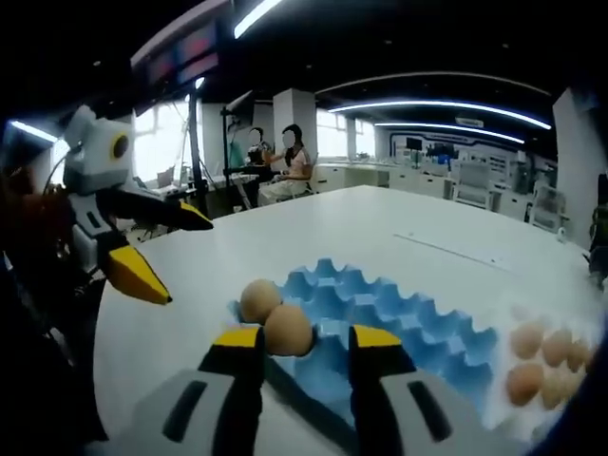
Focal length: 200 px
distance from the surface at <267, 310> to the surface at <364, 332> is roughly 0.10m
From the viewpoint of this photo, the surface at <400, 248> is 0.35m away.
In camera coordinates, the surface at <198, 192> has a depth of 0.68m.
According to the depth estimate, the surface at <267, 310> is 0.16m from the camera.
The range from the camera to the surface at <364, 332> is 0.09m.
